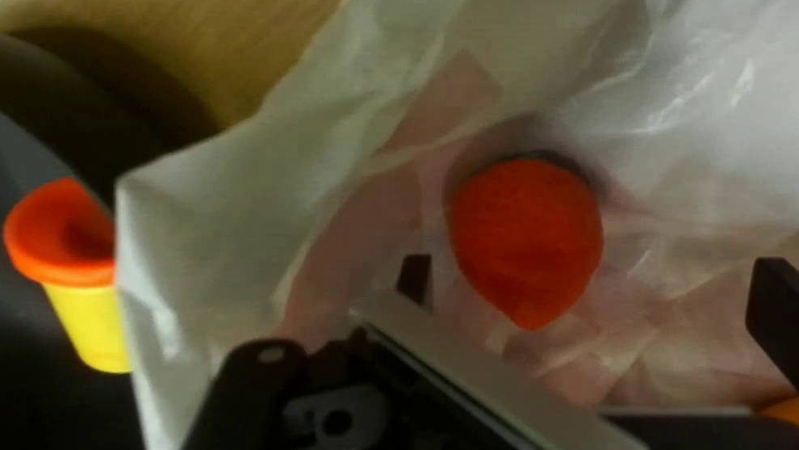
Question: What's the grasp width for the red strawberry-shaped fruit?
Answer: Roughly 4.5 centimetres.

